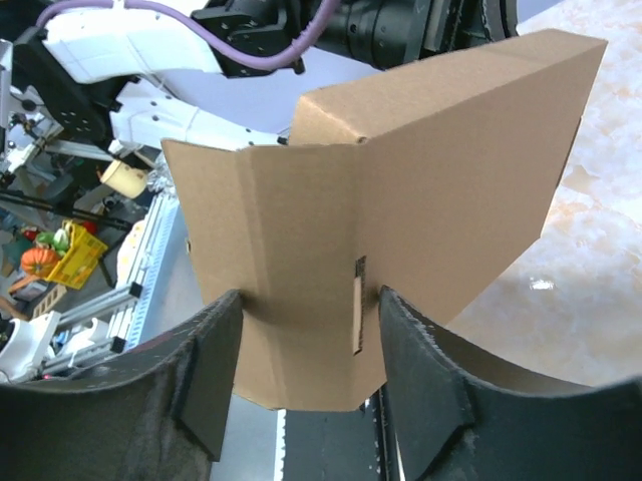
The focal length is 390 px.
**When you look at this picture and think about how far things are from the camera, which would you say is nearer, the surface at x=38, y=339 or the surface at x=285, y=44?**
Looking at the surface at x=38, y=339 and the surface at x=285, y=44, the camera sits closer to the surface at x=285, y=44.

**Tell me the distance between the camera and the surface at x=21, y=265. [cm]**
The range from the camera to the surface at x=21, y=265 is 277.2cm.

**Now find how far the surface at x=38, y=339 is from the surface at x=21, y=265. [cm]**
The surface at x=21, y=265 and the surface at x=38, y=339 are 246.3cm apart.

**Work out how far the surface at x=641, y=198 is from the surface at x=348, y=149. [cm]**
The real-world distance between the surface at x=641, y=198 and the surface at x=348, y=149 is approximately 40.2cm.

